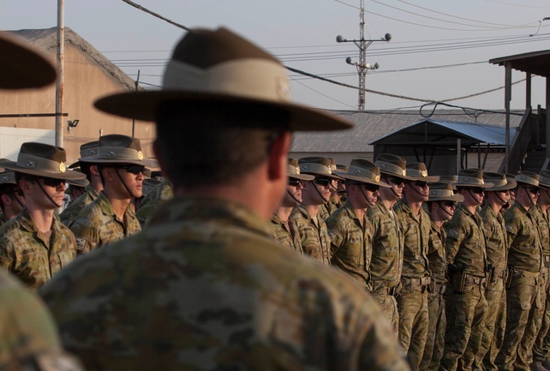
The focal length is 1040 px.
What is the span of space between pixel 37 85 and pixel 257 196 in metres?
0.52

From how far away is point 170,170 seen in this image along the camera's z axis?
206 centimetres

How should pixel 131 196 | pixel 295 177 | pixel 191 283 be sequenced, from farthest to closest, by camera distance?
1. pixel 295 177
2. pixel 131 196
3. pixel 191 283

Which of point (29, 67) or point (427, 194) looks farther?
point (427, 194)

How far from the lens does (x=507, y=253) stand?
37.6 ft

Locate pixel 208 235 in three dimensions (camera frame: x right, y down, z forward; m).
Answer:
(-0.13, 0.09, 1.96)

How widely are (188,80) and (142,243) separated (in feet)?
1.08

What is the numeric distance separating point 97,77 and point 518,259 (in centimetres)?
2471

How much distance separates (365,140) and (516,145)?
17.2m

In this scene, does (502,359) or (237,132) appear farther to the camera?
(502,359)

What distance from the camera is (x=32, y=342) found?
1.28 m

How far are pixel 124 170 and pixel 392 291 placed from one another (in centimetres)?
301

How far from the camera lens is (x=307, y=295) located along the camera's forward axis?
1.88 m

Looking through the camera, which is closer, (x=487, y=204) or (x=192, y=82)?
(x=192, y=82)

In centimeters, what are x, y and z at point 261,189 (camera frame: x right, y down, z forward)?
(-3, 1, 206)

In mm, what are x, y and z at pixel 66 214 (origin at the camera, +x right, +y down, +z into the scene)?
(-1656, 231, 8262)

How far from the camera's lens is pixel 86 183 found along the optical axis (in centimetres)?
901

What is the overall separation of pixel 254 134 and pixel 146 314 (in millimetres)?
408

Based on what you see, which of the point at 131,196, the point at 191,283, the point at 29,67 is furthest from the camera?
the point at 131,196

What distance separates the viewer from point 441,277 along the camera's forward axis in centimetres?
1011

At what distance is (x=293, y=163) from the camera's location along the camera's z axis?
8990 millimetres

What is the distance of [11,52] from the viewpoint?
1.52 metres

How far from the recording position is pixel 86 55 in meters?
34.0
